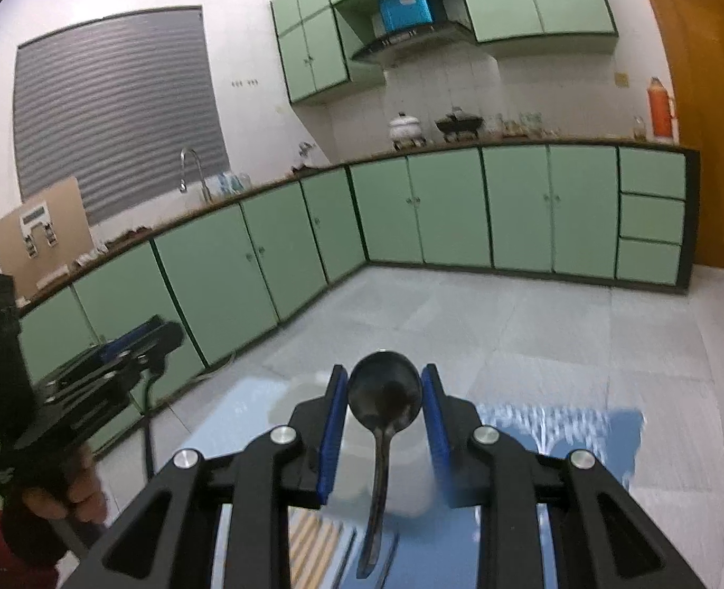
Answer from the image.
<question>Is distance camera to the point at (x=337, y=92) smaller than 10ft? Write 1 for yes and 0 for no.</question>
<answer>1</answer>
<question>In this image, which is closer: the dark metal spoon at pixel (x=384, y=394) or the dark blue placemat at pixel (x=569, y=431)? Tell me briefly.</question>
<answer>Looks like the dark metal spoon.</answer>
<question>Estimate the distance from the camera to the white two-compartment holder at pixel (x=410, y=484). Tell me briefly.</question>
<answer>Around 0.8ft.</answer>
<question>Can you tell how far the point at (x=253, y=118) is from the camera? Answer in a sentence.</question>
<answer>It's 6.8ft away.</answer>
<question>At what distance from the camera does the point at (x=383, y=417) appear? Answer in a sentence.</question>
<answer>Its depth is about 0.4ft.</answer>
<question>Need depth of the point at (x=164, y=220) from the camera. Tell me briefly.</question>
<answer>Looks like 5.6ft.</answer>
